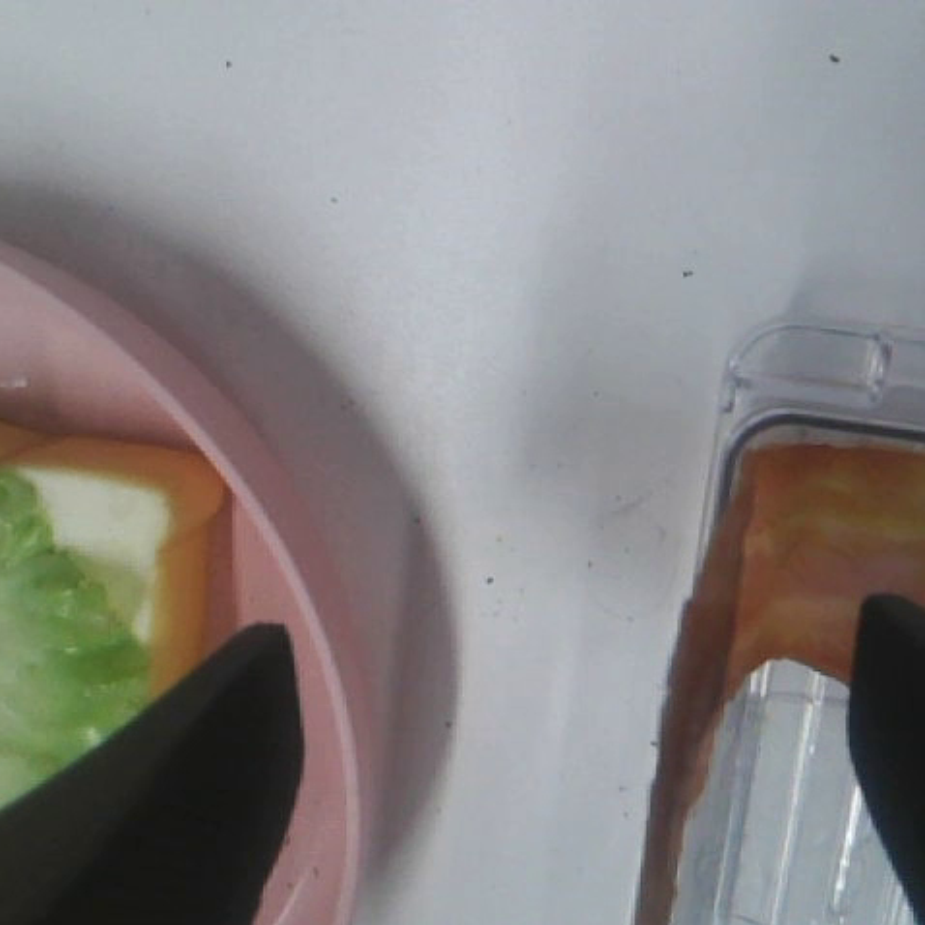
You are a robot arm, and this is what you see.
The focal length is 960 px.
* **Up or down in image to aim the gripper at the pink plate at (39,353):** up
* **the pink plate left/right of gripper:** left
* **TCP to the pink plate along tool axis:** 89 mm
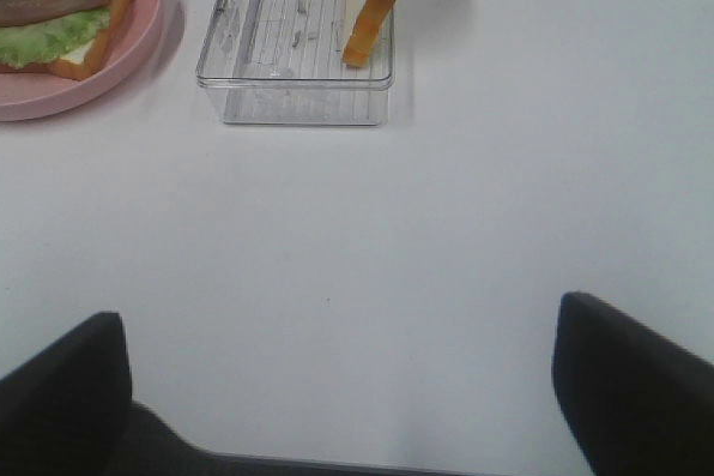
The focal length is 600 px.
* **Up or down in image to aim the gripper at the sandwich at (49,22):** up
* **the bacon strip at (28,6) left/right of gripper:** left
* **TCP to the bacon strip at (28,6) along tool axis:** 380 mm
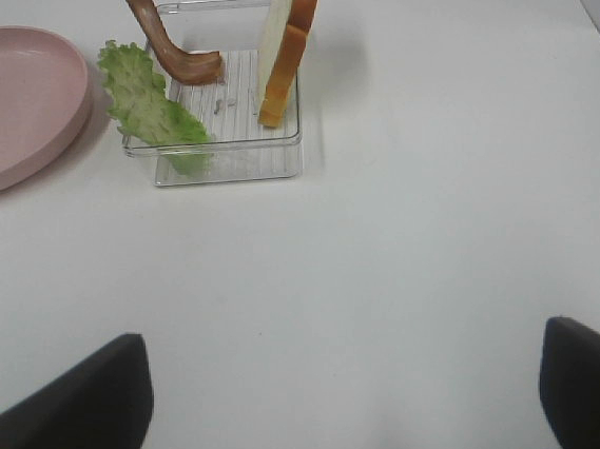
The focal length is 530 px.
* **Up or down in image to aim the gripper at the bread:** up
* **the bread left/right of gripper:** left
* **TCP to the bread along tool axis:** 302 mm
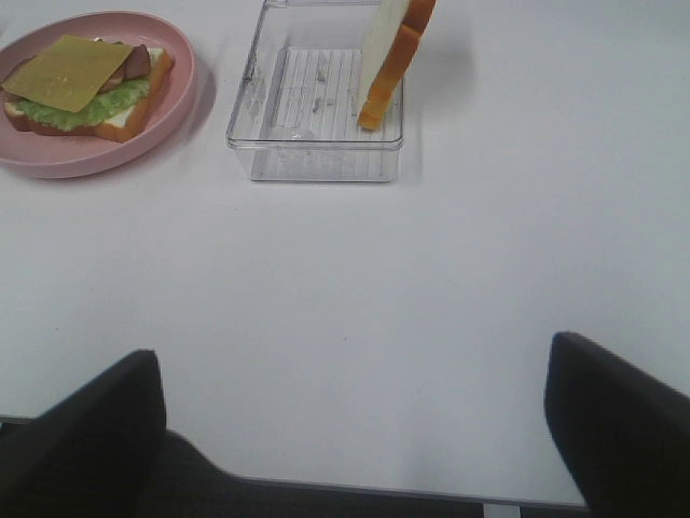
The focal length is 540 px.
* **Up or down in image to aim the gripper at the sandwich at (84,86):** up
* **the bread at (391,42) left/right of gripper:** right
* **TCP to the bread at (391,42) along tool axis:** 309 mm
